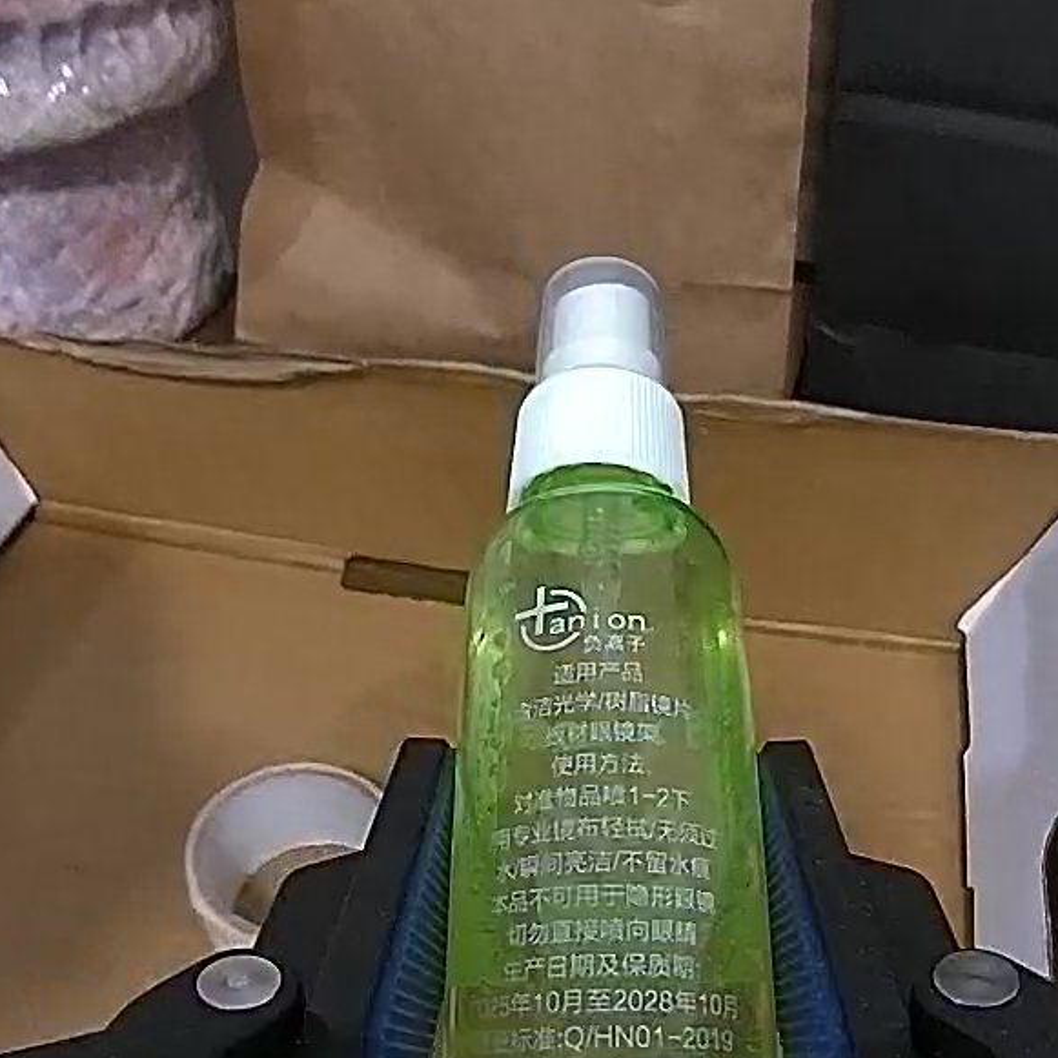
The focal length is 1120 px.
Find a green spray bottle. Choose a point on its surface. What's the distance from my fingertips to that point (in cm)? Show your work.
Where the fingertips would meet: at (616, 784), depth ≈ 12.9 cm
Green spray bottle: at (607, 1027), depth ≈ 8.4 cm
Ahead = object depth - fingertip depth = 8.4 - 12.9 = -4.5 cm
Right of the fingertips ≈ -0.1 cm
Down from the fingertips ≈ 0.9 cm
Distance = sqrt(ahead^2 + right^2 + down^2) = sqrt((-4.5)^2 + (-0.1)^2 + 0.9^2) = 4.6 cm
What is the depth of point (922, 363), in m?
0.284
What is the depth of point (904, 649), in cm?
27.4
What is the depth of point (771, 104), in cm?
29.9
